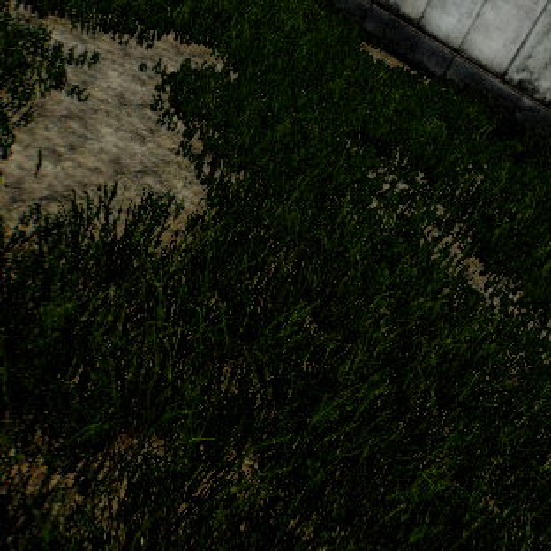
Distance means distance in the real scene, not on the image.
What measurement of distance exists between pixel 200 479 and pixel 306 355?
103 centimetres

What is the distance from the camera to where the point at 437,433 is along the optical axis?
396 centimetres

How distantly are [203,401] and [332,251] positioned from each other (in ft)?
7.44

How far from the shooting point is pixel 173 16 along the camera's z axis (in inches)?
332

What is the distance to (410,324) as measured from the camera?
15.1ft

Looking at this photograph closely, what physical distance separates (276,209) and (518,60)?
9.51 m

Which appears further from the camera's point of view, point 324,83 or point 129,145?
point 324,83

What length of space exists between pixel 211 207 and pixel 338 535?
10.8 ft

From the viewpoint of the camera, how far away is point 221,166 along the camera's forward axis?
6.16 m

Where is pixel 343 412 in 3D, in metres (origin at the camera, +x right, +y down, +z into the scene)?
(0.44, 0.83, 3.50)

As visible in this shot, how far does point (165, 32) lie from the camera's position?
8381mm

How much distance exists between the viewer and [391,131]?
8539mm

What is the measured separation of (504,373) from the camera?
4757mm

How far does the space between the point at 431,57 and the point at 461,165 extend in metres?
6.03

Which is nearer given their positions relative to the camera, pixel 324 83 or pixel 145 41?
pixel 145 41

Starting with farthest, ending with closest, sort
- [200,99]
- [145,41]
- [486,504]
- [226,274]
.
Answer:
1. [145,41]
2. [200,99]
3. [226,274]
4. [486,504]

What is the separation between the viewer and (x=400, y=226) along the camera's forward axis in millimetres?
6192

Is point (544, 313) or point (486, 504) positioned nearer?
point (486, 504)

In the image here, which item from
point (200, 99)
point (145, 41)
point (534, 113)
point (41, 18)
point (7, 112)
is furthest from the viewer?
point (534, 113)

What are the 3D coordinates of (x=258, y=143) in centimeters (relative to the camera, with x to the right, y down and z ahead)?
(-16, -157, 665)

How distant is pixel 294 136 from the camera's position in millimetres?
7089

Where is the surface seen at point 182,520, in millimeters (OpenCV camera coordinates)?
(-423, 1175, 2921)

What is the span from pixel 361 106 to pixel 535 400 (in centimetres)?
500
